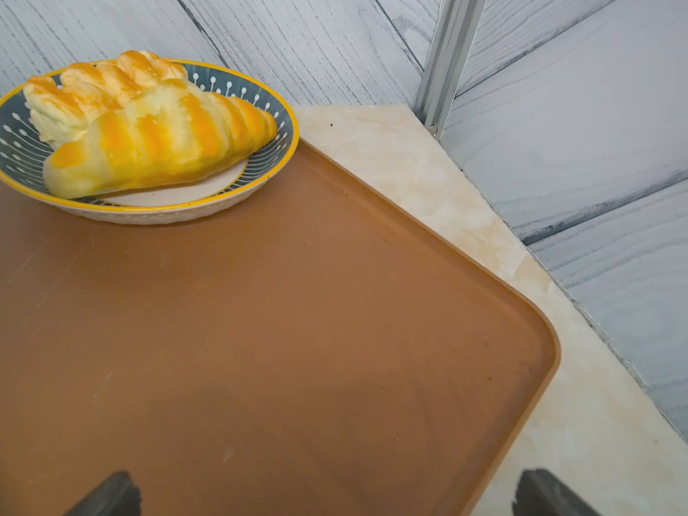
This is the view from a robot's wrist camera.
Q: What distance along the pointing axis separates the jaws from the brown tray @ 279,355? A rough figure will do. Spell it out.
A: Ninety-nine millimetres.
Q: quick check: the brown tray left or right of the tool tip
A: Left.
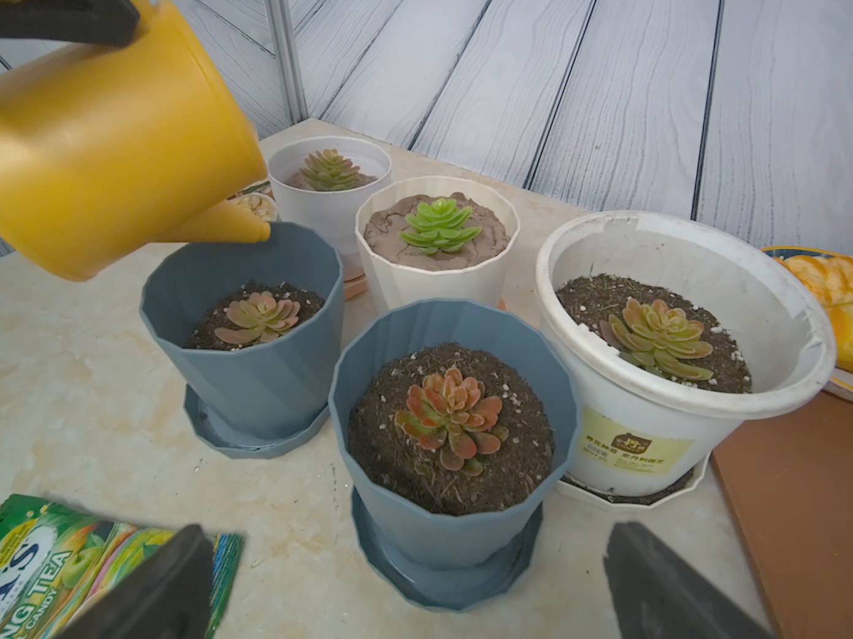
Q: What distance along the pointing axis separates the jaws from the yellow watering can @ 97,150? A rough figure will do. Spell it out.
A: One hundred thirty millimetres.
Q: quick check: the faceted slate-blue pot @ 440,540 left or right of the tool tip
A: Right.
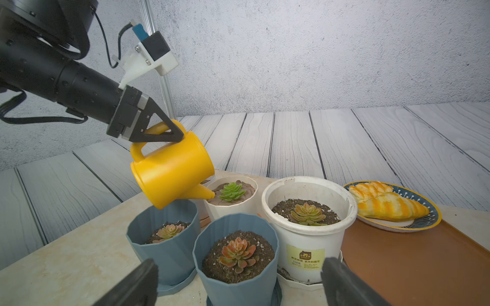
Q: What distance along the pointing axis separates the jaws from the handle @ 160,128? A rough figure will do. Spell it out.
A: Two hundred eleven millimetres.
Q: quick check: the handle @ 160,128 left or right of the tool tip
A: Left.
